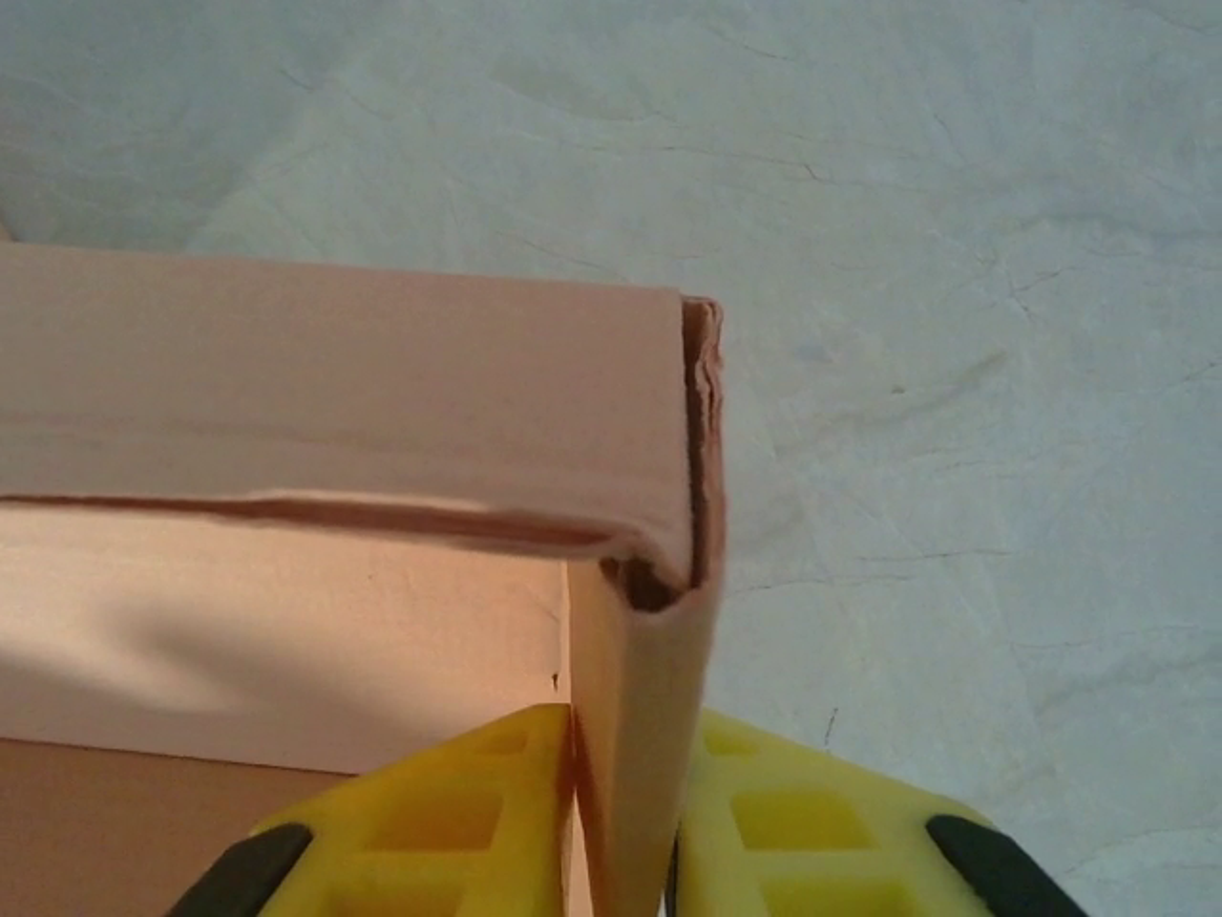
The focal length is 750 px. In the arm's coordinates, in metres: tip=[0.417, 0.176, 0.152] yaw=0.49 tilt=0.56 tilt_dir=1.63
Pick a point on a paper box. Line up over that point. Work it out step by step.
Paper box: pixel (333, 516)
Where the gripper would land: (496, 602)
Offset right in the image ≈ -0.030 m
Offset up in the image ≈ 0.029 m
Image right, in the arm's axes = (cos(yaw), sin(yaw)) = (cos(0.49), sin(0.49)) = (0.882, 0.471)
Image up, in the arm's axes = (-sin(yaw), cos(yaw)) = (-0.471, 0.882)
Move = offset right · image right + offset up · image up = -0.030 · (0.882, 0.471) + 0.029 · (-0.471, 0.882) = (-0.040, 0.011) m
Goal = tip + move = (0.417, 0.176) + (-0.040, 0.011) = (0.377, 0.187) m
Distance to move = √((-0.040)² + 0.011²) = 0.041 m
Lined up before moving (within 0.02 m)? 0.041 ≥ 0.02, so no
